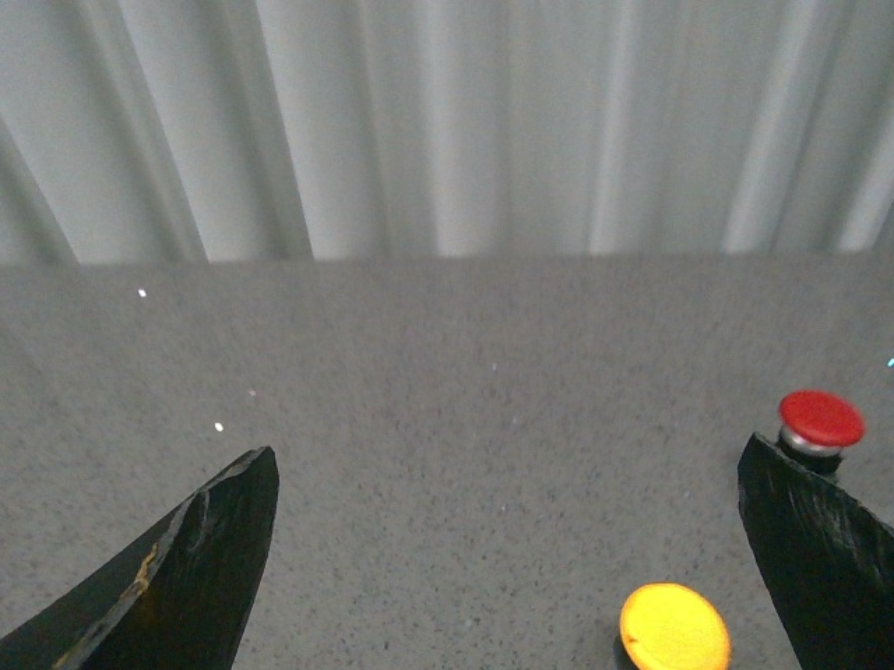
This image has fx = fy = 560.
<question>Which direction on screen, down or up, brings the yellow cap @ (672, 628) to the red button?</question>
<answer>up</answer>
<question>keeping the gripper still, which horizontal direction in the frame should the red button go to line up with it?</question>
<answer>left</answer>
<question>To place the yellow cap @ (672, 628) at the red button, which direction across the image would it travel, left or right?</question>
<answer>right</answer>
